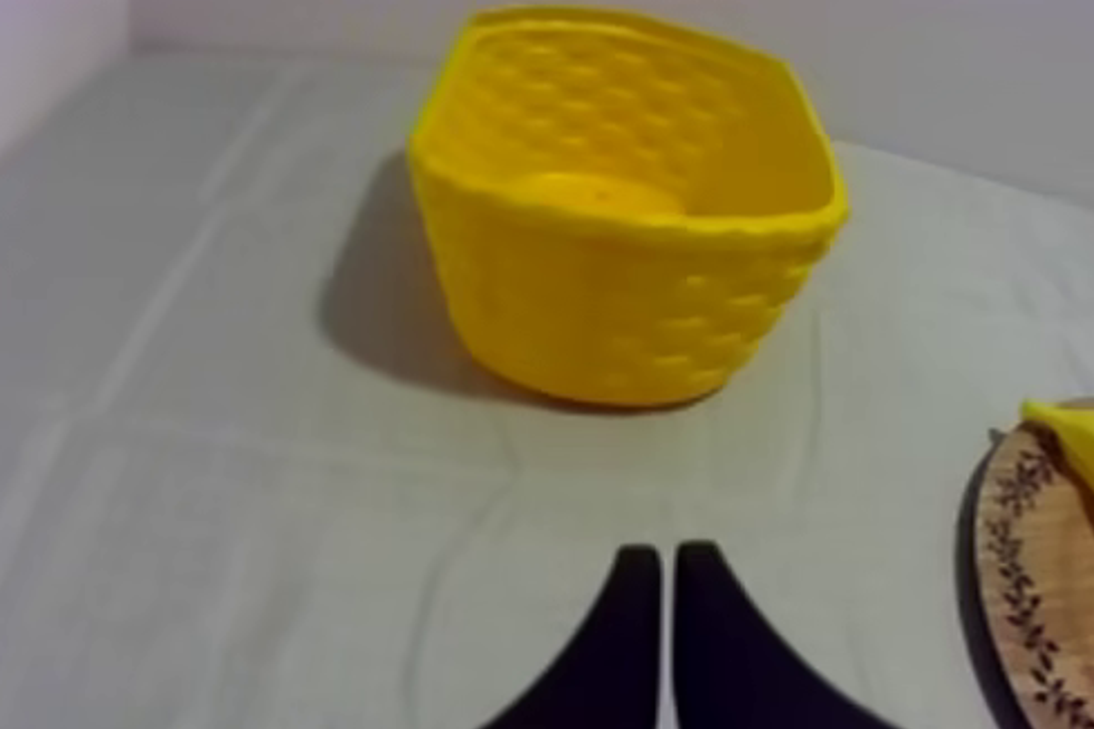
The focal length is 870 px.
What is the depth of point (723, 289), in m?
0.35
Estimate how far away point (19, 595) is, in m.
0.27
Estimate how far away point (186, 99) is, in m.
0.56
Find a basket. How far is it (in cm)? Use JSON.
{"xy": [596, 249], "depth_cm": 32.4}
